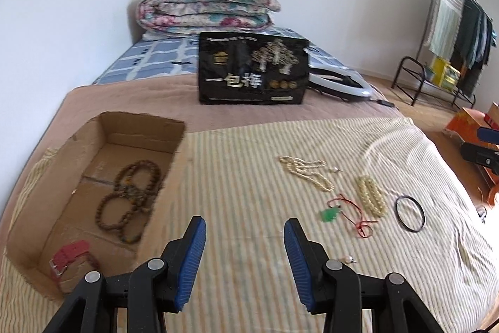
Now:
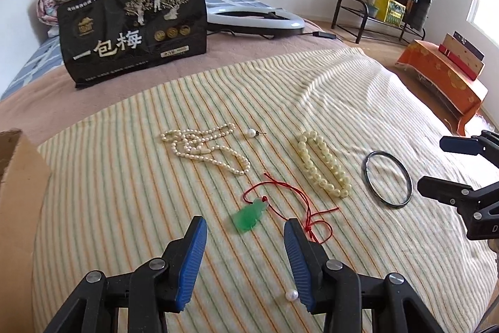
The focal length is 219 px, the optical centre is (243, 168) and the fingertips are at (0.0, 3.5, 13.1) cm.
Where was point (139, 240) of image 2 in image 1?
[267, 214]
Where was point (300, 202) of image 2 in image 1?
[357, 213]
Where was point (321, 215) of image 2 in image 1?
[367, 222]
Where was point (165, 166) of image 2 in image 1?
[283, 176]
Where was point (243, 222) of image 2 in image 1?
[327, 216]
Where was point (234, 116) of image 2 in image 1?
[324, 157]
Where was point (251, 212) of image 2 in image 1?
[331, 212]
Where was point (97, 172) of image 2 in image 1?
[234, 169]
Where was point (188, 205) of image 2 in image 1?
[298, 201]
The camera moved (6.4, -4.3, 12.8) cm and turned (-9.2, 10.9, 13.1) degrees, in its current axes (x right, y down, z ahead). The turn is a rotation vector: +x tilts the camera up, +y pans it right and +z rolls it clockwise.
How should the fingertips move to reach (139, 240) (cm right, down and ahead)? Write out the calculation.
Same point in image 1: (267, 214)
Lens distortion: too large to triangulate
Estimated depth: about 14.5 cm
Right of the camera: about -7.9 cm
Down from the camera: about 5.5 cm
Offset = (right, down, depth) - fingertips = (-7.9, 5.5, 14.5) - (0.0, 3.5, 13.1) = (-7.9, 2.0, 1.4) cm
Between the fingers? no
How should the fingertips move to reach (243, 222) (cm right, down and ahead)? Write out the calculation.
Same point in image 1: (327, 216)
Lens distortion: small
With the camera's turn undone = (327, 216) rotated by (9.2, -10.9, -13.1) degrees = (285, 165)
Shift in y = 165 - 222 = -57 px
Pixels from centre = 165 - 168 = -3 px
Depth = (focal length * move down - pixels from centre * move ahead) / shift = (219 * (-4.3) - (-3) * 12.8) / (-57) = (-941.7 - (-38.4)) / (-57) = -903.3 / (-57) = 15.8 cm
Right of the camera = (x - centre x) * depth / focal length = (243 - 243) * 15.8 / 219 = 0.0 cm
Down from the camera = (y - centre y) * depth / focal length = (222 - 168) * 15.8 / 219 = 3.9 cm
Offset = (right, down, depth) - fingertips = (0.0, 3.9, 15.8) - (0.0, 3.5, 13.1) = (0.0, 0.4, 2.7) cm
Between the fingers? no
